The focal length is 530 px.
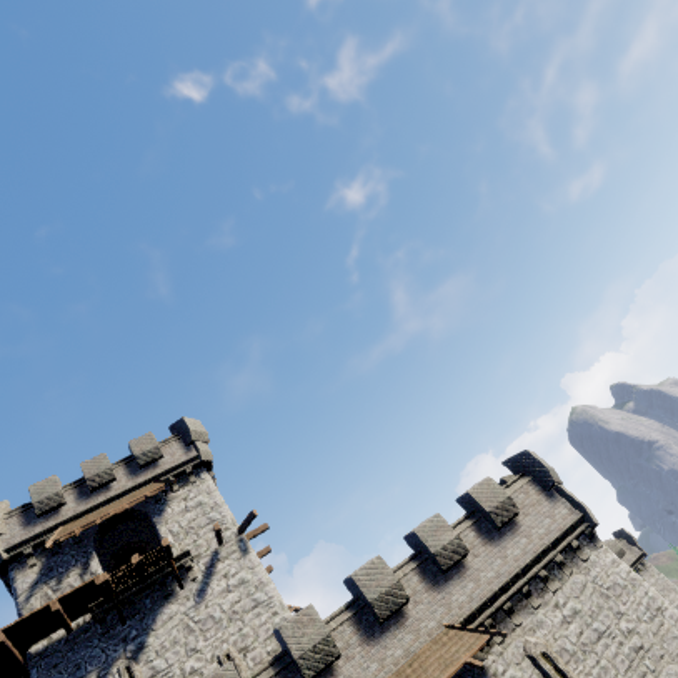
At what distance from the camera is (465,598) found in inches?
781

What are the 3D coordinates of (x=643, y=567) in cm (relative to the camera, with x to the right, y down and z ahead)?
(3096, 2296, 5472)

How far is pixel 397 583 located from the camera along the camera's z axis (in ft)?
64.7

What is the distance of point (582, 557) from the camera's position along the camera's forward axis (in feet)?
70.0

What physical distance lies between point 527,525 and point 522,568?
1.91m

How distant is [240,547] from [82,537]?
7893 mm

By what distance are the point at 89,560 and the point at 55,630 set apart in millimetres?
3031

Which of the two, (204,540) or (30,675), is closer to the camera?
(30,675)

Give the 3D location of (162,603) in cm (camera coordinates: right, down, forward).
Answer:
(-790, 1191, 2542)

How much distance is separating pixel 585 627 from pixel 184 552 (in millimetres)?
17689

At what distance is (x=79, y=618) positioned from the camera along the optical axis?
81.8ft

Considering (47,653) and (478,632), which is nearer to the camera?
(478,632)

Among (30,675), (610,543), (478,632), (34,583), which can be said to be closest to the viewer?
(478,632)

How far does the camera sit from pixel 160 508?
1142 inches

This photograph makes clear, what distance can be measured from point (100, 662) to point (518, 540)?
18.0m

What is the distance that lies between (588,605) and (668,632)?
2.71 m

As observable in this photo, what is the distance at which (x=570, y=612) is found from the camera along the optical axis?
19.9 metres

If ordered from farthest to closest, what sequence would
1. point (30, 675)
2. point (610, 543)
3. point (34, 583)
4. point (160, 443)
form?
1. point (610, 543)
2. point (160, 443)
3. point (34, 583)
4. point (30, 675)

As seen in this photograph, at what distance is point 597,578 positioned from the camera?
20.8 metres

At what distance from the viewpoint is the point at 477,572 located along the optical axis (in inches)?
810

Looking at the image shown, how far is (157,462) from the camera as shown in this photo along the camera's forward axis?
30617 mm

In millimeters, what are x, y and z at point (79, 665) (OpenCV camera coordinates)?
(-10665, 13433, 23568)

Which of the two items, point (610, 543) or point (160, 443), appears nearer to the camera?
point (160, 443)
